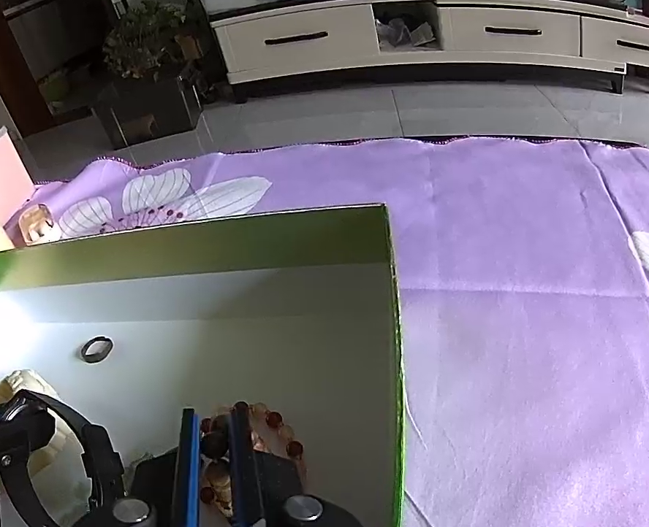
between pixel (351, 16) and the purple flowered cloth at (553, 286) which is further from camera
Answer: pixel (351, 16)
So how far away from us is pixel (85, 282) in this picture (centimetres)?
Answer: approx. 24.9 centimetres
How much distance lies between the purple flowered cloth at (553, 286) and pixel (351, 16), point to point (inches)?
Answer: approx. 60.6 inches
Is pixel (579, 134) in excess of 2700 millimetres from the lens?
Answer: no
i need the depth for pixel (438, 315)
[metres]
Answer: approx. 0.251 metres
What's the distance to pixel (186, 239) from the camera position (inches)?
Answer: approx. 8.9 inches
